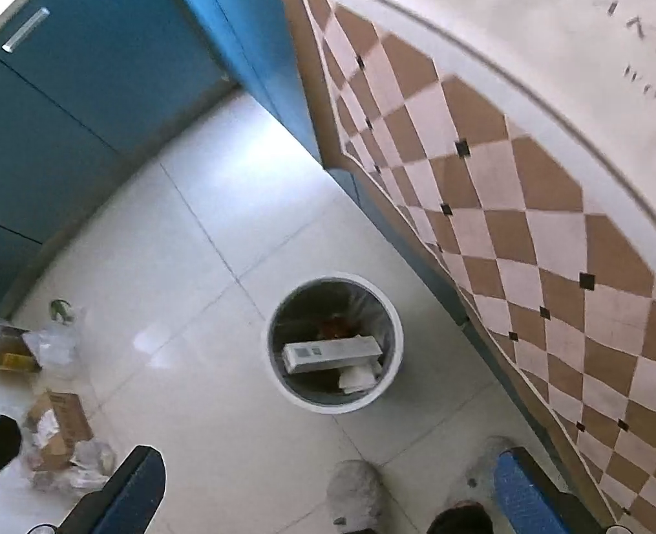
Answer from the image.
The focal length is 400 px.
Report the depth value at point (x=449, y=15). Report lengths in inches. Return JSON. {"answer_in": 7.7}
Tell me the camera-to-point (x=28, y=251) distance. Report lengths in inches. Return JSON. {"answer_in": 42.7}
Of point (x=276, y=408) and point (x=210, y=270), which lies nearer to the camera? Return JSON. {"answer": "point (x=276, y=408)"}
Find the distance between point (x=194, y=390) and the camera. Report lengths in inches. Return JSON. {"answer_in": 38.0}
